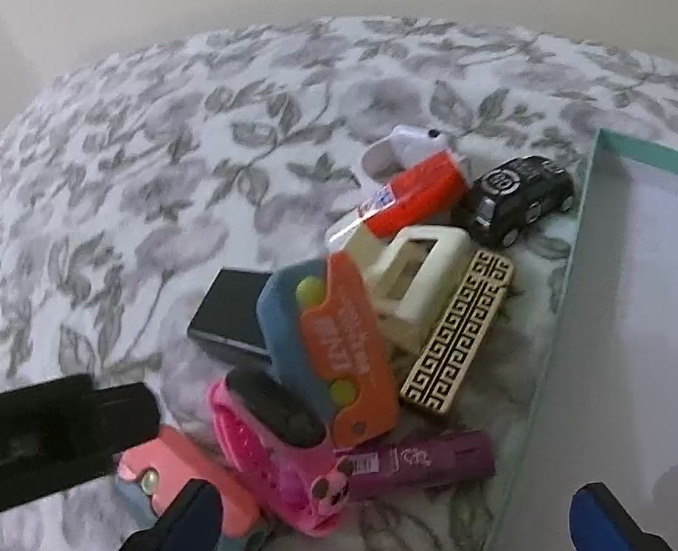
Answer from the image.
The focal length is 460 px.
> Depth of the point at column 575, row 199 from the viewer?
22.7 cm.
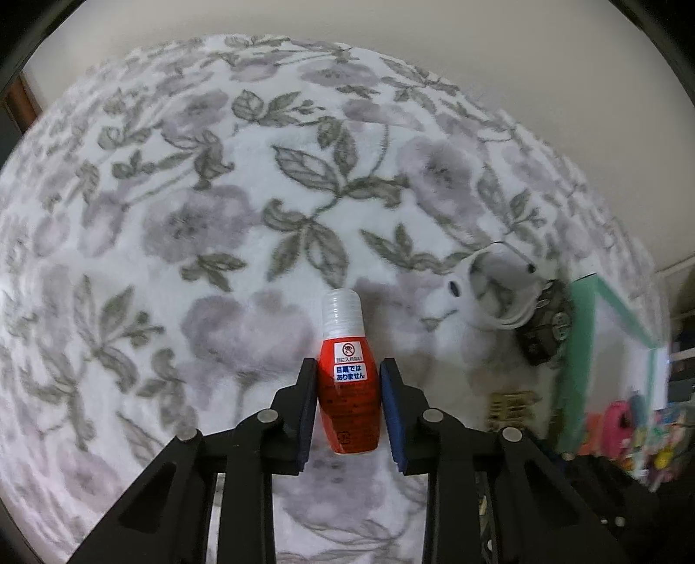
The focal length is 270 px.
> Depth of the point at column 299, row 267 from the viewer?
13.9 cm.
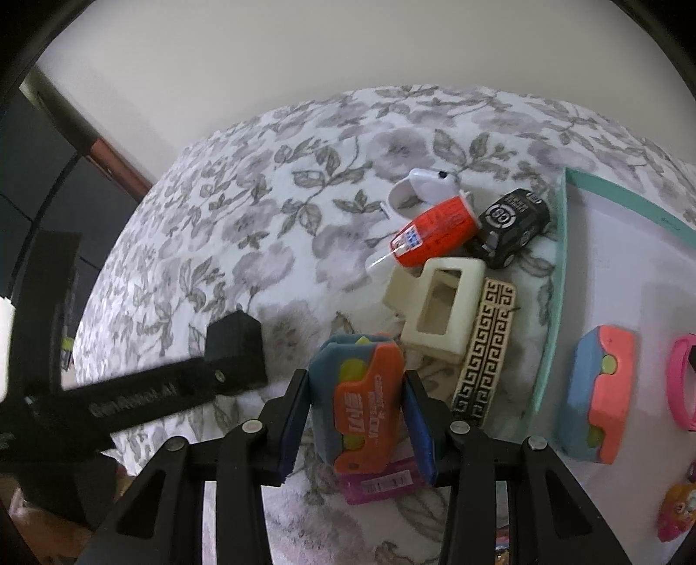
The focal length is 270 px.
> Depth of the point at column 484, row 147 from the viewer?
18.8 cm.
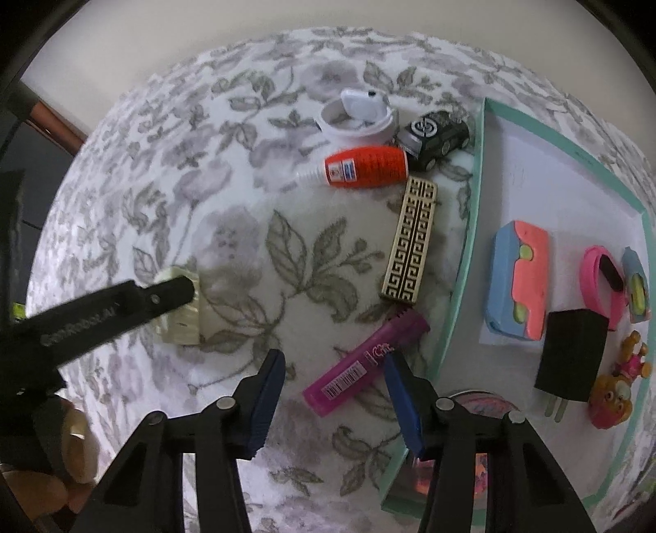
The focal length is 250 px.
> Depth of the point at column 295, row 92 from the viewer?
19.7 cm.
